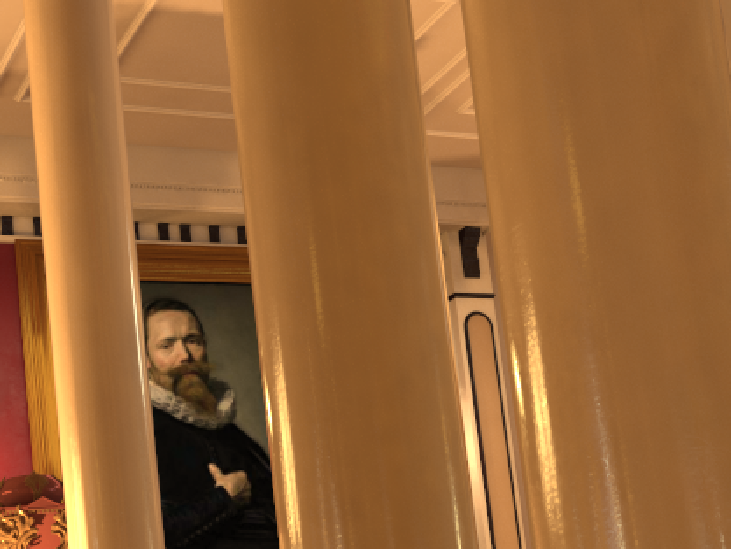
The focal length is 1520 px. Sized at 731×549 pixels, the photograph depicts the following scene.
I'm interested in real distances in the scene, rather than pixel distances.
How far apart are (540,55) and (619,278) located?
316 millimetres

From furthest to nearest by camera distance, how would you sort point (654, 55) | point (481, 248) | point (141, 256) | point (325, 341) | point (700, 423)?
point (481, 248) → point (141, 256) → point (325, 341) → point (654, 55) → point (700, 423)

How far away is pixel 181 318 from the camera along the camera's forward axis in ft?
37.4

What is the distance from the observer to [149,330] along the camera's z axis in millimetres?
11261

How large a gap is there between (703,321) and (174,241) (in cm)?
995

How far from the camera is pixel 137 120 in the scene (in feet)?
35.7

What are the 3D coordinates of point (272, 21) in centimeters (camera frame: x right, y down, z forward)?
(-17, -44, 281)

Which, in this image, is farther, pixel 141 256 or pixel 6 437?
pixel 141 256

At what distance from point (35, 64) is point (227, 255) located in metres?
5.53

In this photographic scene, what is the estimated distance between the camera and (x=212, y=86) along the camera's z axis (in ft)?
34.4

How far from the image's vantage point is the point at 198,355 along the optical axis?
37.3 feet

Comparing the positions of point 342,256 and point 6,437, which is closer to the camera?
point 342,256

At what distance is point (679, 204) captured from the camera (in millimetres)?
1901

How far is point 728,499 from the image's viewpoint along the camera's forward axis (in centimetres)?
179

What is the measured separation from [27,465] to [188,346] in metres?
1.50

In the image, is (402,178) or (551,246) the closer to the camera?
(551,246)

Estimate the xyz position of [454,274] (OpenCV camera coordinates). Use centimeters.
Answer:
(73, 1, 1246)

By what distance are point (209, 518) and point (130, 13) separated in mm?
3639

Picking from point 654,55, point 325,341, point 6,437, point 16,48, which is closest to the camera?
point 654,55

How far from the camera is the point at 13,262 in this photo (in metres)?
11.0

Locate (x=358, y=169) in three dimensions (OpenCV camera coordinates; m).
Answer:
(-0.01, -0.18, 2.71)

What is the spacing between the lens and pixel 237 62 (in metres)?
2.87

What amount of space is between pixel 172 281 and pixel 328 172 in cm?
886
